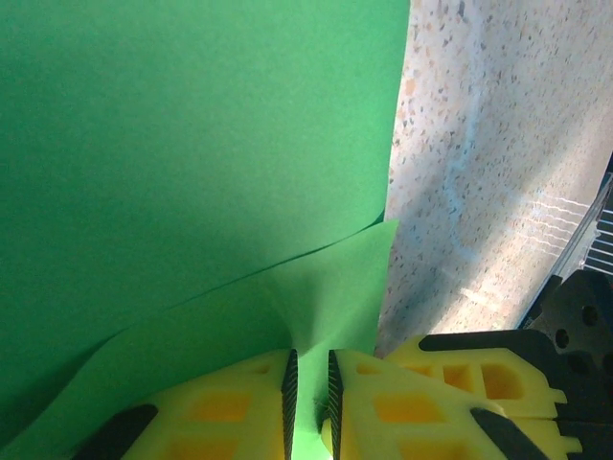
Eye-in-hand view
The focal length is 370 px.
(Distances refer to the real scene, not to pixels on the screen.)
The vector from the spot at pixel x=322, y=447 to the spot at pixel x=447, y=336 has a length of 0.055 metres.
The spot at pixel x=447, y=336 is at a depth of 0.119 metres.
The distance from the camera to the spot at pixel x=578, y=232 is 0.446 metres.
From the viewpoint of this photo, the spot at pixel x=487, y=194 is 0.162 metres away.
